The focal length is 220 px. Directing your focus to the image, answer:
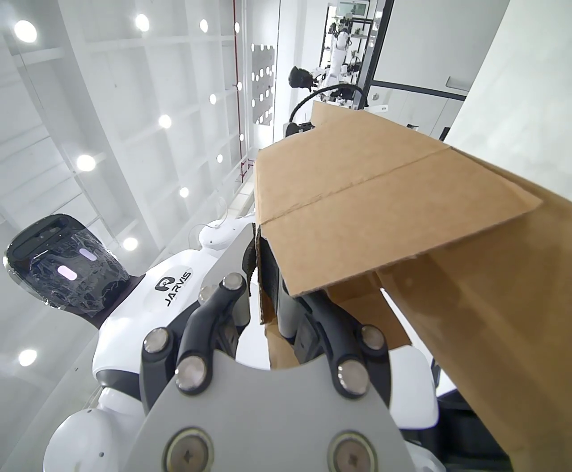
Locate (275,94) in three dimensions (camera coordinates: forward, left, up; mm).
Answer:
(6434, 135, 4145)

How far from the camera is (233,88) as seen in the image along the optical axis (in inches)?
249.42

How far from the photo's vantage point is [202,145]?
233.06 inches

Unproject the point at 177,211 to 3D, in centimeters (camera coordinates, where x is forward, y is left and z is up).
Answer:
(557.5, 264.2, 49.1)

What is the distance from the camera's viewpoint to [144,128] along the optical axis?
4.395m

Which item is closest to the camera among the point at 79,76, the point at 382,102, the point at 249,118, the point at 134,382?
the point at 134,382

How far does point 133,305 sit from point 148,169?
5212mm

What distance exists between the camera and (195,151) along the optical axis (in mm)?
5750

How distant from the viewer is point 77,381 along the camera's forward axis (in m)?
3.713

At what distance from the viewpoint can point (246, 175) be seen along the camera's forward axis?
7.431 m

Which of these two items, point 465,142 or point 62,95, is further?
point 62,95

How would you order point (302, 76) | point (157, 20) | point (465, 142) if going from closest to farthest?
1. point (465, 142)
2. point (302, 76)
3. point (157, 20)

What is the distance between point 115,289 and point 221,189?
669.9 cm

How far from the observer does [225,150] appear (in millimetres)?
6758

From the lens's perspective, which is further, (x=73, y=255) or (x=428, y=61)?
(x=428, y=61)

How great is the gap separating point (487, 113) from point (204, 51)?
6.973 metres

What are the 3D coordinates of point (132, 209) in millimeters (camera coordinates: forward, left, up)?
(4422, 3044, 435)

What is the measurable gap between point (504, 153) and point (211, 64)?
281.70 inches

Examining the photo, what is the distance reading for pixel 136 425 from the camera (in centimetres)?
31.1

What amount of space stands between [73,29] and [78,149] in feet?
6.098

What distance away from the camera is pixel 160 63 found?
4.401 meters

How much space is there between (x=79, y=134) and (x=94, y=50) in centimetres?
142.4

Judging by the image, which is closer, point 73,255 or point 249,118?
point 73,255
